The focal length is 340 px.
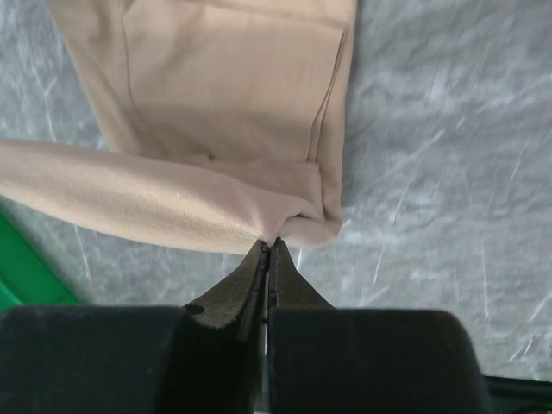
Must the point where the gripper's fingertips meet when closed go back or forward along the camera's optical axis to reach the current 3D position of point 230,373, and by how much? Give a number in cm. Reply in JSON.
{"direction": "back", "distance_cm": 9.1}

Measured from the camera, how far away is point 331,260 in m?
0.335

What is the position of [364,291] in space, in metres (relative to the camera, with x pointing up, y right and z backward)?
(-0.087, 0.082, -0.342)

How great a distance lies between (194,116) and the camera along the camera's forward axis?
28.7 cm

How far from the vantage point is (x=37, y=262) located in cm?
47.2

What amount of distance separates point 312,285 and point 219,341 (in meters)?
0.319

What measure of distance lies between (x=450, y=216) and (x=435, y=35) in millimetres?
139

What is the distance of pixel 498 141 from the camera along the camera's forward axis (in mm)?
243

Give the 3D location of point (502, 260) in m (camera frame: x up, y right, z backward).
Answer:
(-0.046, 0.186, -0.284)

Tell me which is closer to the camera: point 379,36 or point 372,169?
point 379,36

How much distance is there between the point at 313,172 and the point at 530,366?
0.944 feet

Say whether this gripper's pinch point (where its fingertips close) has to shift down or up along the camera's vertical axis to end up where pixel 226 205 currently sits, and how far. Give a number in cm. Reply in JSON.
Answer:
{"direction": "up", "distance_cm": 1.8}

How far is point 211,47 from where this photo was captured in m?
0.260

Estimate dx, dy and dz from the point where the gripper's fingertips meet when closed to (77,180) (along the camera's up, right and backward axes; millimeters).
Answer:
(31, -102, -26)

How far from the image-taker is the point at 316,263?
0.342 m

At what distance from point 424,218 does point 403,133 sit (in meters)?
0.077

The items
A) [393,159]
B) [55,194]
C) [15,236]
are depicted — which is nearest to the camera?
[55,194]

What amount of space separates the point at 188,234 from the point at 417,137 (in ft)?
0.618

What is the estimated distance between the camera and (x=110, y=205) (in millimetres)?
170

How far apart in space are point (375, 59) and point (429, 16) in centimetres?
4.1

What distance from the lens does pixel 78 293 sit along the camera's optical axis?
19.50 inches

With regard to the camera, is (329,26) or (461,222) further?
(461,222)

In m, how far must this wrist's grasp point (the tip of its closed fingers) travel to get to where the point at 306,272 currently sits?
0.211

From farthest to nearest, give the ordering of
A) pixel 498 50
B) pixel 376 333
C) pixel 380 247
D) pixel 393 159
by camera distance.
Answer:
1. pixel 380 247
2. pixel 393 159
3. pixel 498 50
4. pixel 376 333

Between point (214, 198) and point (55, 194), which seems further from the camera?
point (55, 194)

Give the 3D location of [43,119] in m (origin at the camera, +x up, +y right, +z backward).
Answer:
(0.091, -0.254, -0.356)

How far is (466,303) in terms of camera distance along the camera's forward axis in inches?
12.36
